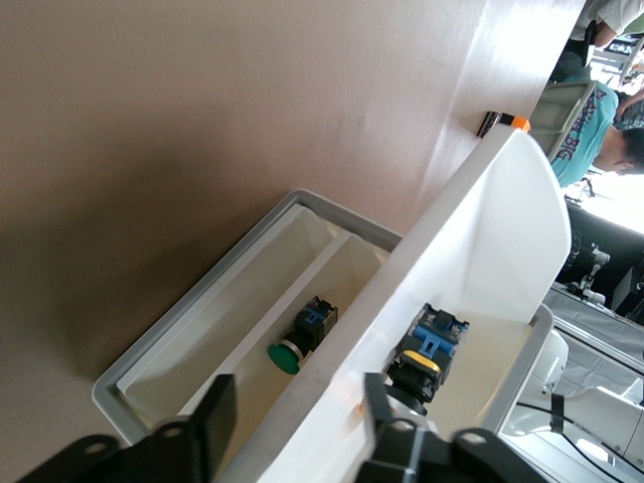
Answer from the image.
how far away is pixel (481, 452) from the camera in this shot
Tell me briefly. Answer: 10.0 cm or so.
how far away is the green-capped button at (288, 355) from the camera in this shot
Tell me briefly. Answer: 37.3 cm or so.
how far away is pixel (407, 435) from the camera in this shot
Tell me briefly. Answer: 11.1 cm or so.
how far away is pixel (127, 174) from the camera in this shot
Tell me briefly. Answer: 28.0 cm or so.
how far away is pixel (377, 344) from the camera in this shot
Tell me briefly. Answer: 18.9 cm or so.
